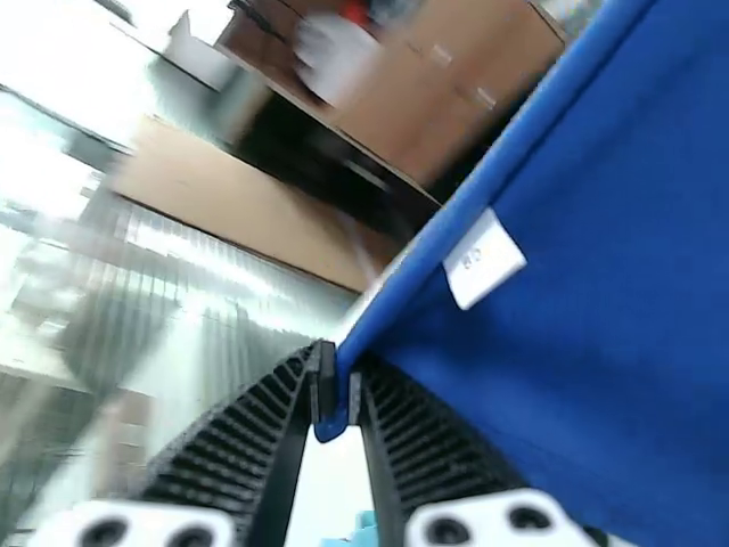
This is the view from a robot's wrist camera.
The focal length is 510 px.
The distance between the camera and pixel <444, 33> comes out to 4.5 ft.
Relative to the camera, pixel <210, 384> sits at a depth of 3.7 ft.
A string stretched from pixel <182, 190> to pixel <210, 384> would measure 2.1 ft.
The depth of pixel <41, 333> is 3.3 ft.
Pixel <150, 145> appears at a camera distance of 5.2 ft.
From where the picture was taken, pixel <414, 522> is about 0.2 ft away.
